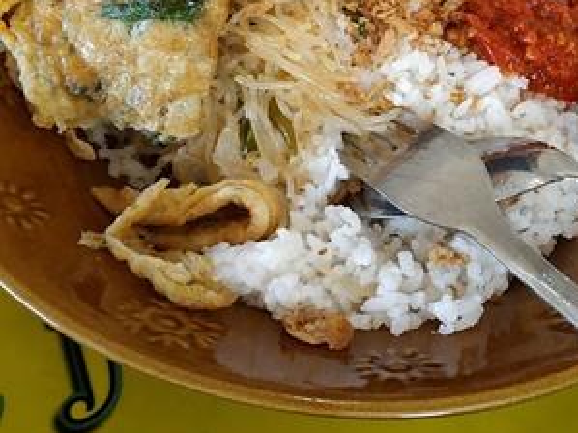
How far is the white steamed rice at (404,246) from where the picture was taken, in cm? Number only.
50.4
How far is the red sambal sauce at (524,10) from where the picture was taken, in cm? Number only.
55.9
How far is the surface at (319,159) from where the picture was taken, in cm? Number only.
52.2
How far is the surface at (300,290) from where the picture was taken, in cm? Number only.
47.9
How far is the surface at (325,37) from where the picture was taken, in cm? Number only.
54.8
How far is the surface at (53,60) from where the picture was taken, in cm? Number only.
51.4
